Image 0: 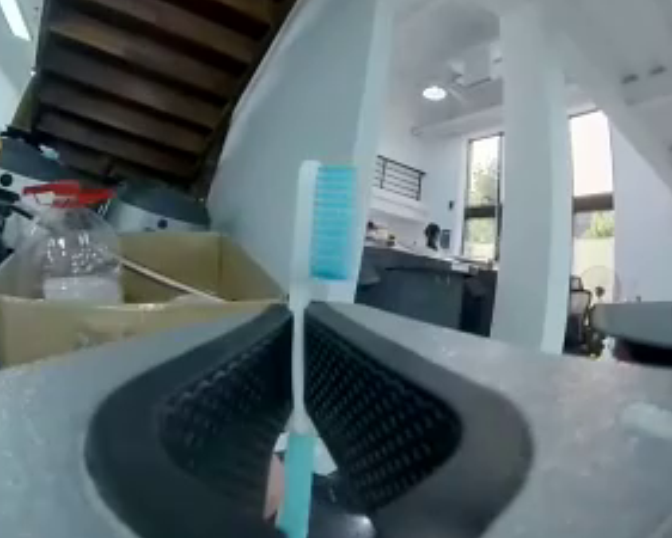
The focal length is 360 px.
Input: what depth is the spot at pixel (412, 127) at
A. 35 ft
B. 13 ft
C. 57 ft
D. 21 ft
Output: D
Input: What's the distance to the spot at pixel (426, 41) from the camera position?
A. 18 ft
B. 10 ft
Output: A
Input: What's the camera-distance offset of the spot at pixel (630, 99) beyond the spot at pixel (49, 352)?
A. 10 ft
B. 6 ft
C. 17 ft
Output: B
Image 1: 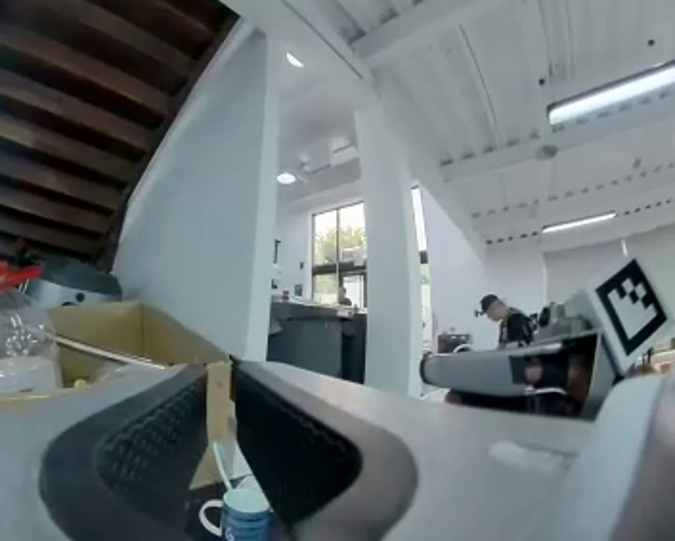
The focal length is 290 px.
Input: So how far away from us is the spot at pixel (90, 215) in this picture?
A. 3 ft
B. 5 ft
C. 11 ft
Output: B
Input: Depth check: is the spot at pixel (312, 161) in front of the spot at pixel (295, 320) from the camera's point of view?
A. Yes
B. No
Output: B
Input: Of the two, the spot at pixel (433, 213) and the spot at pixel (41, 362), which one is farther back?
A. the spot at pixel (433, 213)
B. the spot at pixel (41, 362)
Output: A
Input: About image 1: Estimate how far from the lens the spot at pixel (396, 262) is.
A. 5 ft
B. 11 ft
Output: A
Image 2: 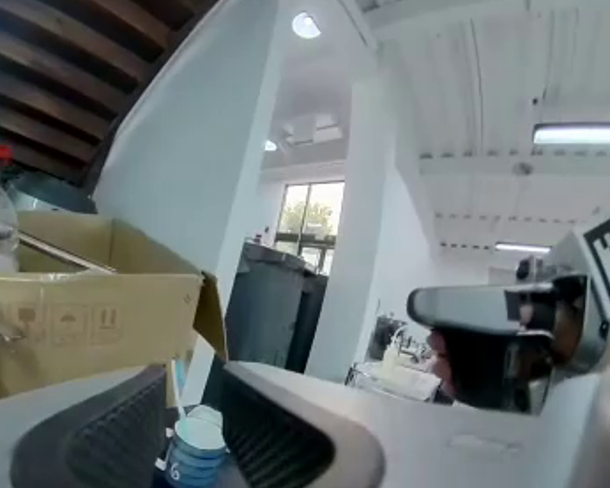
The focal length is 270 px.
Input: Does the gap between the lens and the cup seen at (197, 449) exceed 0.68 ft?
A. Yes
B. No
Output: A
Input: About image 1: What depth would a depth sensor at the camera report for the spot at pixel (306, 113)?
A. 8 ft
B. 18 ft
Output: B
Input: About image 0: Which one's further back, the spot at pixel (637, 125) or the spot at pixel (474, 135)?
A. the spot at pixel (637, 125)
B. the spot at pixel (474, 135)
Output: B
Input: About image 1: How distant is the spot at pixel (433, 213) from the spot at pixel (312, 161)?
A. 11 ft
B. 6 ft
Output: A
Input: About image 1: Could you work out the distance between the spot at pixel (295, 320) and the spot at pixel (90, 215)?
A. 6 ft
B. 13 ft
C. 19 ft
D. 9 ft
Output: A
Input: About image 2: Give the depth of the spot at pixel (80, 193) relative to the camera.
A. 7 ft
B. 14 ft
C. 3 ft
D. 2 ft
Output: C
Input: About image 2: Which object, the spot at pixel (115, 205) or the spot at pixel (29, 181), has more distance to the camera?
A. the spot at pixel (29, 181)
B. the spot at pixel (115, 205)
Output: B
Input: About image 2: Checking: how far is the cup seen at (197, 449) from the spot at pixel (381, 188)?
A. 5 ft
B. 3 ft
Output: A
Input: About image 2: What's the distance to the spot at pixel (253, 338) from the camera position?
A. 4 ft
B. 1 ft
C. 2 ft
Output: A
